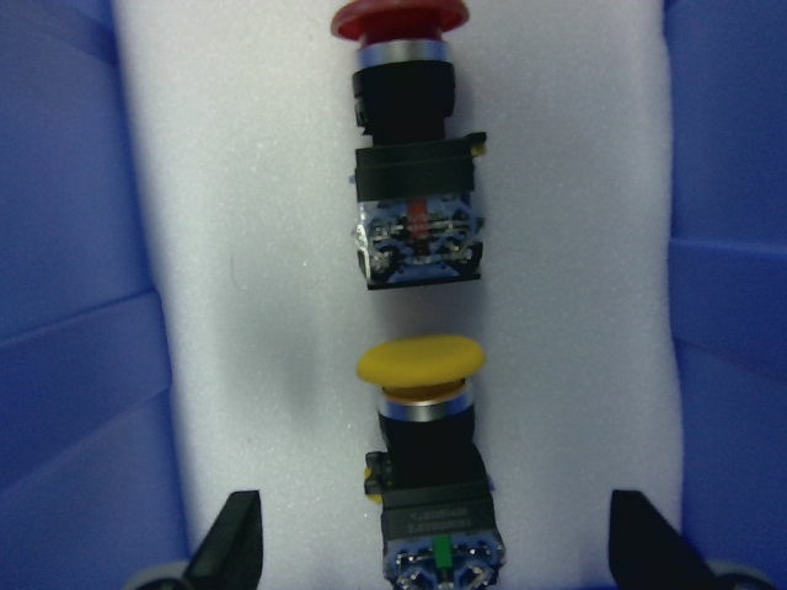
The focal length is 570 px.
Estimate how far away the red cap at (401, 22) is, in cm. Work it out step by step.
Real size ≈ 3.7 cm
Opposite edges: (332, 22), (464, 22)
Size in pixels = 464 − 332 = 132 px
Distance = focal length × real size / size in pixels = 570 × 3.7 / 132 = 16.0 cm
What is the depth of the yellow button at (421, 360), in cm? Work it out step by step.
Real size ≈ 4.0 cm
Opposite edges: (356, 368), (483, 354)
Size in pixels = √((483 − 356)² + (368 − 354)²) = 128 px
Distance = focal length × real size / size in pixels = 570 × 4.0 / 128 = 17.8 cm
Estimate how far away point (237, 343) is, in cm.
19.2
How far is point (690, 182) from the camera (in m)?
0.17
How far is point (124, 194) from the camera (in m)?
0.18
